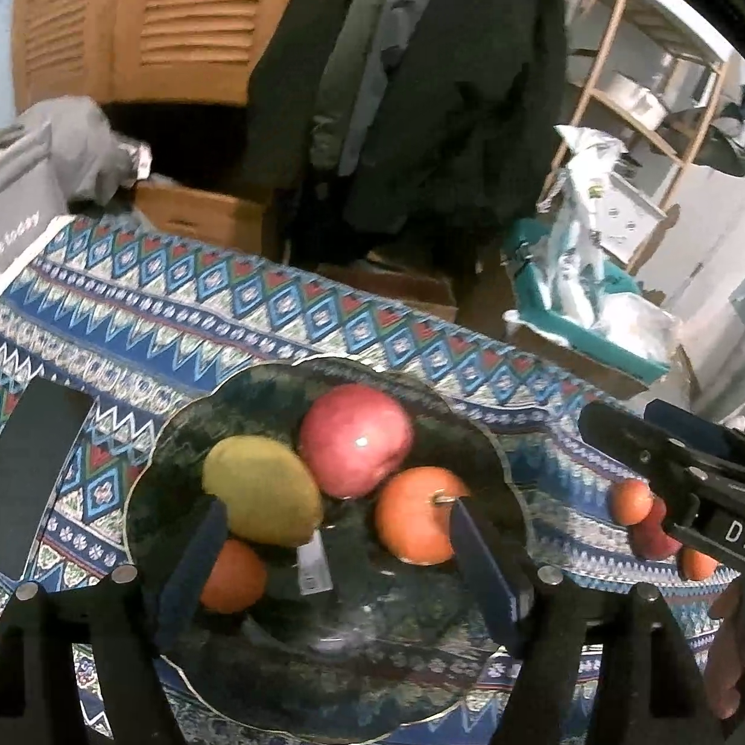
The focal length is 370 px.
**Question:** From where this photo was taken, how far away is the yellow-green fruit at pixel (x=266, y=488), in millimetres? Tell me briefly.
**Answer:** The camera sees the yellow-green fruit at pixel (x=266, y=488) at a depth of 195 mm.

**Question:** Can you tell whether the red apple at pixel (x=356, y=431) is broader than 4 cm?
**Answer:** yes

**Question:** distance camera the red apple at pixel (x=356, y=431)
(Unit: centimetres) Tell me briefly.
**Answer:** The camera is separated from the red apple at pixel (x=356, y=431) by 21.4 cm.

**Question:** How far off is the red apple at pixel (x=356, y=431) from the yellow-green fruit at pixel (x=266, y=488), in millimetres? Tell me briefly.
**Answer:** The yellow-green fruit at pixel (x=266, y=488) and the red apple at pixel (x=356, y=431) are 61 mm apart.

